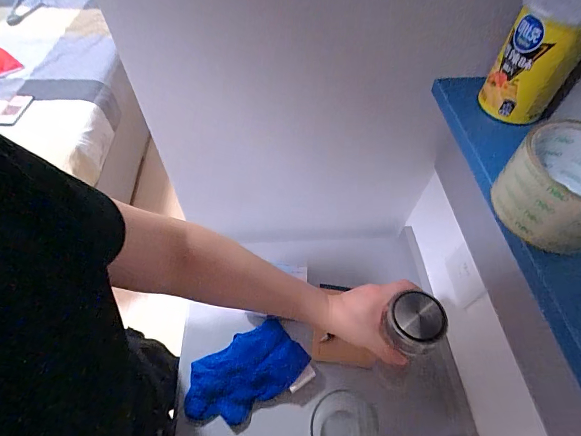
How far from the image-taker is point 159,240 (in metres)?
0.382

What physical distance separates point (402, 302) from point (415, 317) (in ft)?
0.079

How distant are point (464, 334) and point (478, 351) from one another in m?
0.029

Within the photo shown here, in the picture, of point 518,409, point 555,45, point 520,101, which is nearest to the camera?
point 555,45

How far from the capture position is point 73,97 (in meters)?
1.418

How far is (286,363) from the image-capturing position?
62.4 centimetres

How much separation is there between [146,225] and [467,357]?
0.519m

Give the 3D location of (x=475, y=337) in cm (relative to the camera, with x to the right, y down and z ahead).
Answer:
(29.7, 19.0, 54.0)

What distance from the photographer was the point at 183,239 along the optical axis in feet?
1.285

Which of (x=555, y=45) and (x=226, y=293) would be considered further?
(x=226, y=293)

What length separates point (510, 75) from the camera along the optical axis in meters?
0.304

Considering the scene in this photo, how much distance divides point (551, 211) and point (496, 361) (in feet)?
1.276

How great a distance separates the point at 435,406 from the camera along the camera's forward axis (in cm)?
56.2

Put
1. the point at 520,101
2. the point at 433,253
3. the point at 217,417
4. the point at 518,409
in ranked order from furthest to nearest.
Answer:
the point at 433,253 > the point at 217,417 > the point at 518,409 > the point at 520,101

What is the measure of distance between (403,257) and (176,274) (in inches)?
23.37

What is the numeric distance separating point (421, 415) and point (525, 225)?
17.48 inches

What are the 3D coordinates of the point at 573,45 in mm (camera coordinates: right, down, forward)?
(241, -146, 261)

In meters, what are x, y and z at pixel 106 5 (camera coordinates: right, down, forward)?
(-0.192, -0.222, 0.348)

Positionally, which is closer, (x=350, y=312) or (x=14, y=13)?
(x=350, y=312)

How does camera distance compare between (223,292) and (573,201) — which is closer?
(573,201)

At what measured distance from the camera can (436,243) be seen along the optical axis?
0.795 metres

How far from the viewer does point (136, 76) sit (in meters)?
0.428

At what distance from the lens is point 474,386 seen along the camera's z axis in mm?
537
